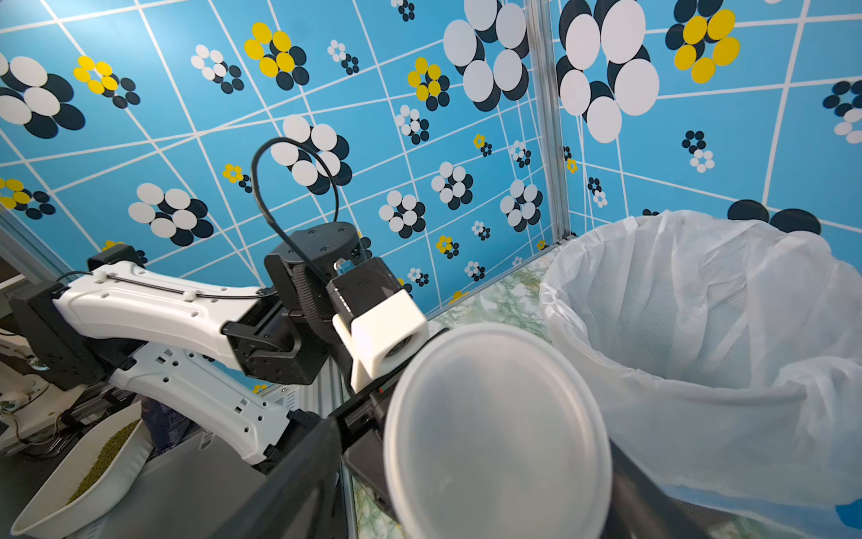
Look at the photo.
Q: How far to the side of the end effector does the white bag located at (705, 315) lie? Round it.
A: 0.31 m right
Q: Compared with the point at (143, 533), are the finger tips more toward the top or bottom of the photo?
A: top
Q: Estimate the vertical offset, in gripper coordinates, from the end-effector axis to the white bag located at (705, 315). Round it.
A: 0.13 m down
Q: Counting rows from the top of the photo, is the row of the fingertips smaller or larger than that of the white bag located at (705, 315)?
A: larger
